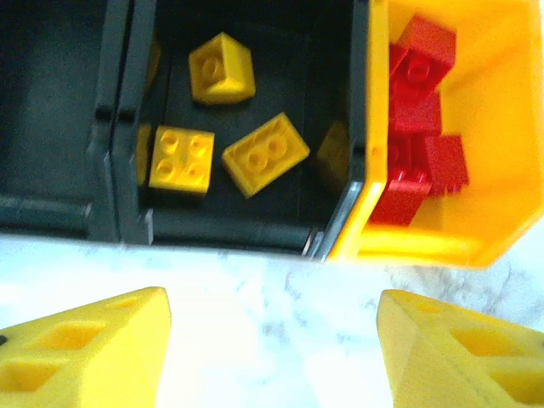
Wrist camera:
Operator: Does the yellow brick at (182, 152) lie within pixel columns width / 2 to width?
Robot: no
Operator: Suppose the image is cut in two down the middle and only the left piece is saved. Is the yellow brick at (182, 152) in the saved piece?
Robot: yes
